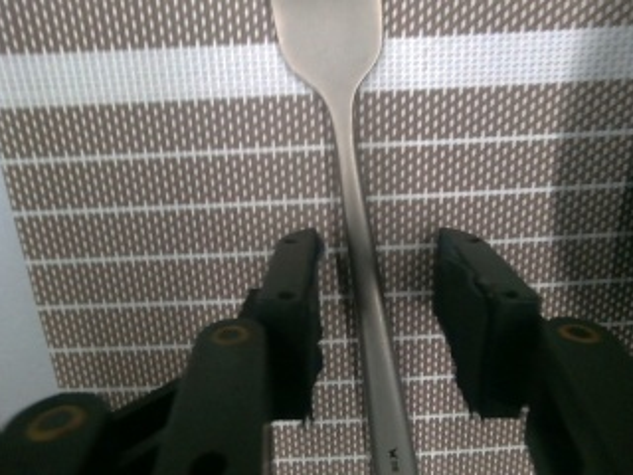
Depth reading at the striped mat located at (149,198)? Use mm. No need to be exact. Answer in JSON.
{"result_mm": 108}
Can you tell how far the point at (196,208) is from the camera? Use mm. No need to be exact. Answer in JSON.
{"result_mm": 108}
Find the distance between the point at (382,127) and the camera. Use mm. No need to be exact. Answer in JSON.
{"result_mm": 100}
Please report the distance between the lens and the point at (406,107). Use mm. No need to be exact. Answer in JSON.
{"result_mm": 99}
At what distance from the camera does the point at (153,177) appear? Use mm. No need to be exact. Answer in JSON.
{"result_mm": 106}
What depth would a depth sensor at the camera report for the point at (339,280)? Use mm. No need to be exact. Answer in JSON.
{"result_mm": 113}
